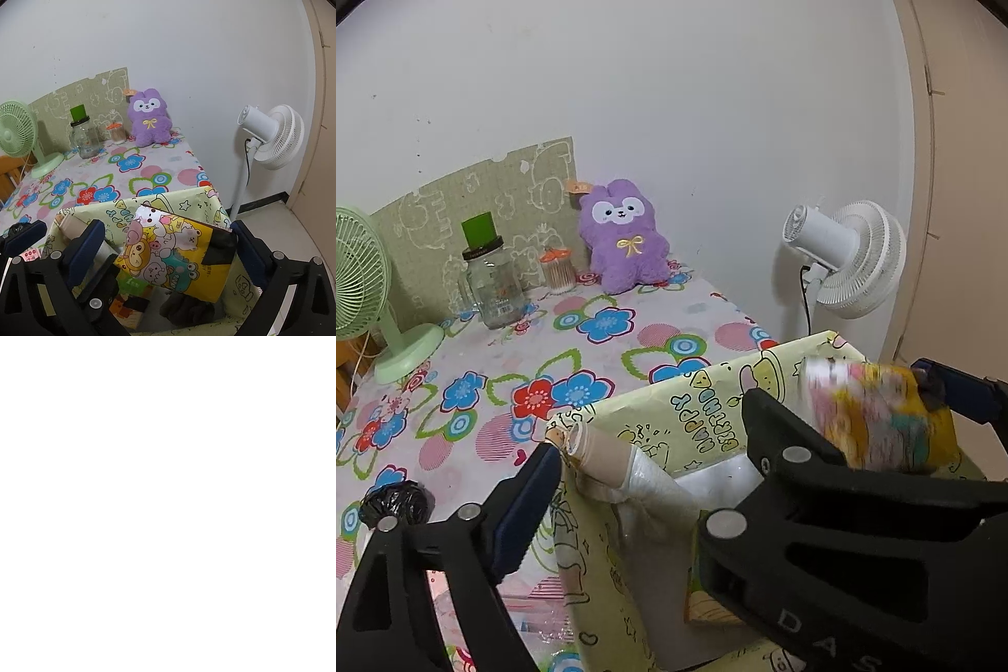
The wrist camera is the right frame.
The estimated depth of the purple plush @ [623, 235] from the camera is 49.5 centimeters.
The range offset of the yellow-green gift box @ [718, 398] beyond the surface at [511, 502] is 11.4 centimeters.
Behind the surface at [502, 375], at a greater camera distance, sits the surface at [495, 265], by 6.8 centimeters.
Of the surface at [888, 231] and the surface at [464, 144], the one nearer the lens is the surface at [464, 144].
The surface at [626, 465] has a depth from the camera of 15.5 centimeters.
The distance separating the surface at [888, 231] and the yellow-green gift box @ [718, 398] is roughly 57.4 centimeters.
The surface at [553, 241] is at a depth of 57.4 centimeters.
